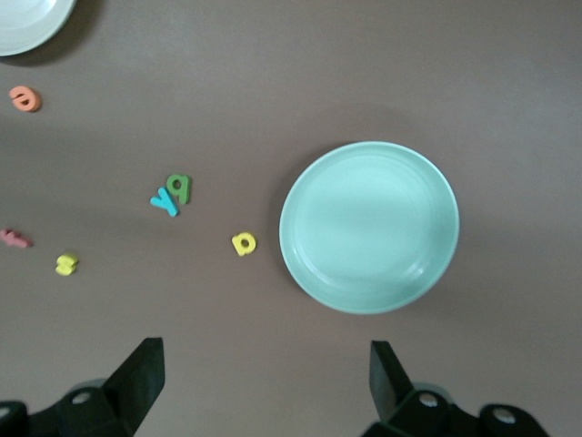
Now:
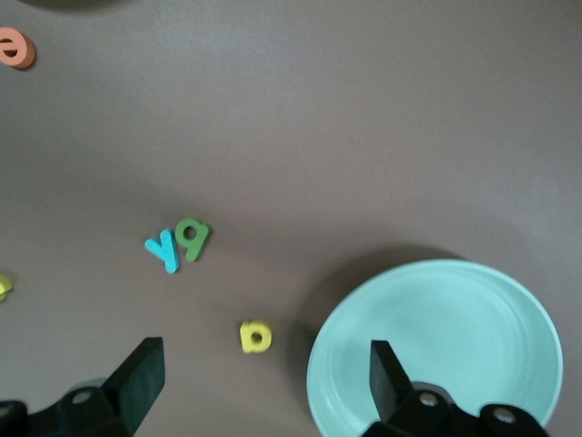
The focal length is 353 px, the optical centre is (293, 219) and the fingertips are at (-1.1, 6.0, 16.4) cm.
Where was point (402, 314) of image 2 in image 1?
[337, 196]
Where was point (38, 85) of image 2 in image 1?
[48, 118]
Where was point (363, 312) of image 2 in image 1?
[309, 201]
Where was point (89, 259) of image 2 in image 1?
[118, 224]
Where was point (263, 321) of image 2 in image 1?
[245, 230]
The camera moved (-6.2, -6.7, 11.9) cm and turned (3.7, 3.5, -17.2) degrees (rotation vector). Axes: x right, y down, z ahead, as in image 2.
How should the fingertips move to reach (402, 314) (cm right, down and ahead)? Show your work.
Same point in image 1: (337, 196)
Lens distortion: small
Without the rotation = (337, 196) rotated by (-3.7, -3.5, 17.2) degrees = (317, 229)
Shift in x = 317 - 402 = -85 px
Pixels from centre = 317 - 293 = 24 px
Depth = (focal length × move right - pixels from centre × move ahead) / shift = (353 × (-6.2) - 24 × 11.9) / (-85) = (-2188.6 - 285.6) / (-85) = -2474.2 / (-85) = 29.1 cm
Right of the camera = (x - centre x) × depth / focal length = (402 - 293) × 29.1 / 353 = 9.0 cm
Down from the camera = (y - centre y) × depth / focal length = (314 - 219) × 29.1 / 353 = 7.8 cm
Offset = (right, down, depth) - fingertips = (9.0, 7.8, 29.1) - (-1.1, 6.0, 16.4) = (10.1, 1.8, 12.7) cm
Between the fingers? no
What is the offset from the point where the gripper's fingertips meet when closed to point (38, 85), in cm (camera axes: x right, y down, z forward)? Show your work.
Same point in image 1: (48, 118)
Lens distortion: small
Without the rotation = (48, 118) rotated by (-3.7, -3.5, 17.2) degrees = (60, 66)
Shift in x = 60 - 38 = 22 px
Pixels from centre = 60 - 293 = -233 px
Depth = (focal length × move right - pixels from centre × move ahead) / shift = (353 × (-6.2) - (-233) × 11.9) / 22 = (-2188.6 - (-2772.7)) / 22 = 584.1 / 22 = 26.6 cm
Right of the camera ≈ -19.4 cm
Down from the camera ≈ -10.3 cm
Offset = (right, down, depth) - fingertips = (-19.4, -10.3, 26.6) - (-1.1, 6.0, 16.4) = (-18.3, -16.3, 10.2) cm
Between the fingers? no
